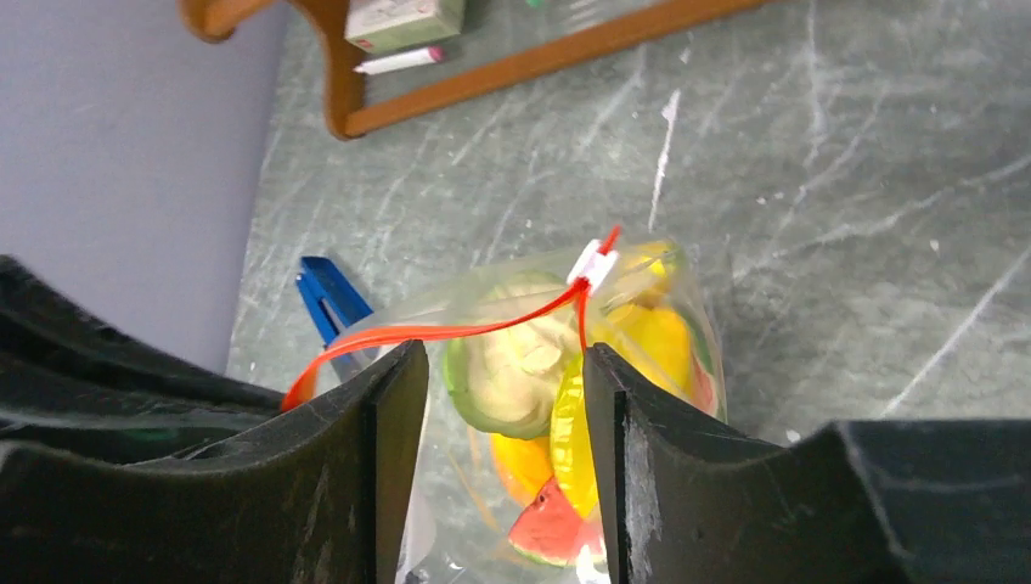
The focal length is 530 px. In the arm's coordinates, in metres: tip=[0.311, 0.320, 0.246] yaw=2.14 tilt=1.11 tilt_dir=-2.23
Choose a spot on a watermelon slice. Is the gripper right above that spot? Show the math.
Watermelon slice: pixel (548, 534)
Where the gripper would land: (716, 358)
Offset right in the image ≈ -0.041 m
Offset up in the image ≈ -0.078 m
Image right, in the arm's axes = (cos(yaw), sin(yaw)) = (cos(2.14), sin(2.14)) = (-0.539, 0.842)
Image up, in the arm's axes = (-sin(yaw), cos(yaw)) = (-0.842, -0.539)
Move = offset right × image right + offset up × image up = -0.041 × (-0.539, 0.842) + (-0.078) × (-0.842, -0.539) = (0.088, 0.008) m
New position = tip + move = (0.311, 0.320) + (0.088, 0.008) = (0.399, 0.328) m
Length of the move = √(0.088² + 0.008²) = 0.088 m
Lined up (within 0.02 m)? 0.088 ≥ 0.02, so no
